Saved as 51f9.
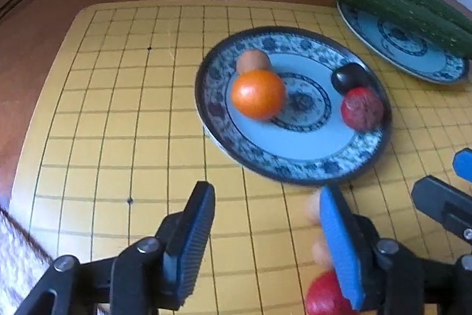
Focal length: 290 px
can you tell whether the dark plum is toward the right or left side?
Right.
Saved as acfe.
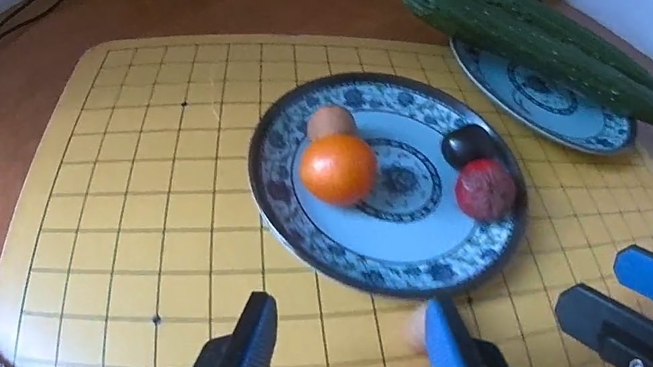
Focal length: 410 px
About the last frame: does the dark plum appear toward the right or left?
Right.
